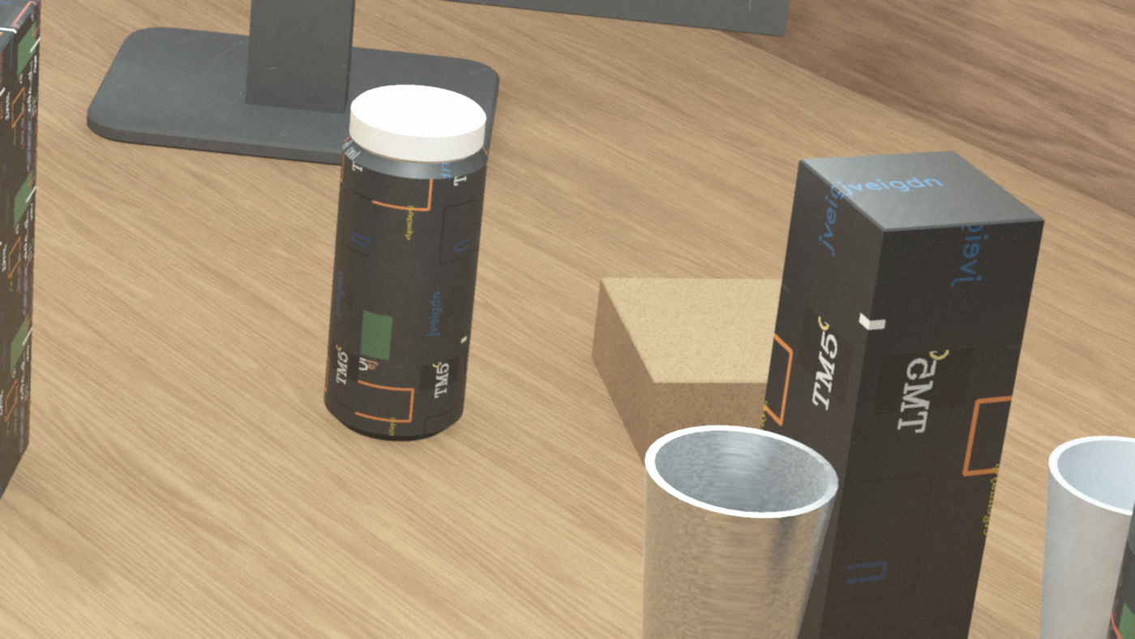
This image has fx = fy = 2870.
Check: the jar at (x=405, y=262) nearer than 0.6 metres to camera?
no

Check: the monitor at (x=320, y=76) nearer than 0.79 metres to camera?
no

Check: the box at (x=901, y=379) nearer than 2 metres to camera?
yes

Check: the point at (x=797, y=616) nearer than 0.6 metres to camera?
no

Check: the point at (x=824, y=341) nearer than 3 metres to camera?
yes

